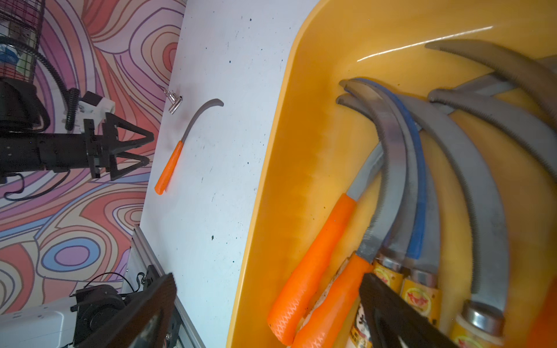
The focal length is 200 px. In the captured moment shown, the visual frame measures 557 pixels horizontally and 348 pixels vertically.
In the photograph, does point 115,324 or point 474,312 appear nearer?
point 115,324

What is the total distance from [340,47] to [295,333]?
0.264 m

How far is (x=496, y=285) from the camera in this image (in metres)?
0.118

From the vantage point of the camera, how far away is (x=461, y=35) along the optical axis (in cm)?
15.0

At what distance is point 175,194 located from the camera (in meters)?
0.471

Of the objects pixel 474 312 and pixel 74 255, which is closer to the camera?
pixel 474 312

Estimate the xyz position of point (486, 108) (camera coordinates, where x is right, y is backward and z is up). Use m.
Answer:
(0.150, -0.134, 0.042)

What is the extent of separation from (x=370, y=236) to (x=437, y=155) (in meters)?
0.078

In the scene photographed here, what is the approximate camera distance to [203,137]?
0.415 meters

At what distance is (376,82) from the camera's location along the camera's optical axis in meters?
0.183

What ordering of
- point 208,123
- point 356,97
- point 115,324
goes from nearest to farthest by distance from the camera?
1. point 115,324
2. point 356,97
3. point 208,123

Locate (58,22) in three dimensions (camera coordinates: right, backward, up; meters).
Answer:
(-0.500, -0.459, 0.334)

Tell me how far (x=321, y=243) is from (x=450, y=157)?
11.9cm

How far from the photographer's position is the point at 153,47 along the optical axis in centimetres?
59.2

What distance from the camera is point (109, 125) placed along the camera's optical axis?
1.067 ft

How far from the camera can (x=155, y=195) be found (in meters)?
0.563

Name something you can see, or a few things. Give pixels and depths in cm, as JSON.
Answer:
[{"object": "clip", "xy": [173, 102], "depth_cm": 53.3}, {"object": "loose sickle", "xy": [177, 150], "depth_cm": 47.8}, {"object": "table", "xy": [217, 180], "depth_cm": 35.9}]

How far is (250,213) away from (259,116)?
14.0cm
